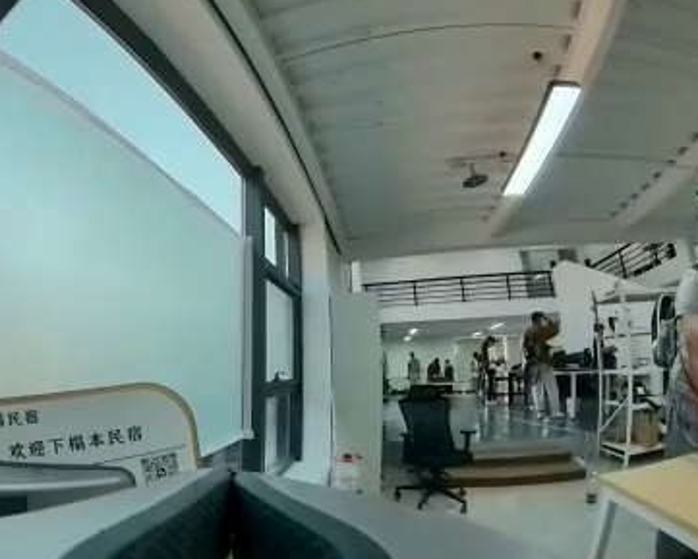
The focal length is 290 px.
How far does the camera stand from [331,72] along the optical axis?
1.686 metres

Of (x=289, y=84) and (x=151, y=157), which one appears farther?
(x=289, y=84)

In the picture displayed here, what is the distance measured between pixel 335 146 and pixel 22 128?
2114 millimetres

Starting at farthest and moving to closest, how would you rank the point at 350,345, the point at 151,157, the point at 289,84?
the point at 350,345
the point at 289,84
the point at 151,157

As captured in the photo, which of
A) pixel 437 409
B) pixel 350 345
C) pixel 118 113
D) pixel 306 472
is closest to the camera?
pixel 118 113

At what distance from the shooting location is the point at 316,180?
2451 millimetres

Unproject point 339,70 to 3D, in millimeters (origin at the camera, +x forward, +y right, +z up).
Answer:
(1686, 23, 1259)

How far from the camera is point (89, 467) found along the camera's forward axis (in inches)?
2.88

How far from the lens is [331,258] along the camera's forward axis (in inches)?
120.02

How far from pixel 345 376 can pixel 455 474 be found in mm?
1546

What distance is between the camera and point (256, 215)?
73.15 inches

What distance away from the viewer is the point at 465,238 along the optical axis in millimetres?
3790

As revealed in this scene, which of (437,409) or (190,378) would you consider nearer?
(190,378)

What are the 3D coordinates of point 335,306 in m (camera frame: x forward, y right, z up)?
(2.588, -0.111, -0.232)

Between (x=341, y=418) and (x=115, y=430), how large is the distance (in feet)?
7.958

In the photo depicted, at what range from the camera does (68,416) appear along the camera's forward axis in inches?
2.97

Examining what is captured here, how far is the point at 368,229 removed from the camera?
3.762 meters

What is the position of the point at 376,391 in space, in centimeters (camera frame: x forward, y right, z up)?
(231.6, 25.0, -88.0)

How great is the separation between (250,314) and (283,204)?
48.72 inches

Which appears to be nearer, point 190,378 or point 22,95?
point 22,95

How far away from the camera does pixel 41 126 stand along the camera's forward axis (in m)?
0.501

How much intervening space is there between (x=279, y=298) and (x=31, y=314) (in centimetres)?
183.2

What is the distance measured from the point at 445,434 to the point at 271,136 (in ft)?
9.324
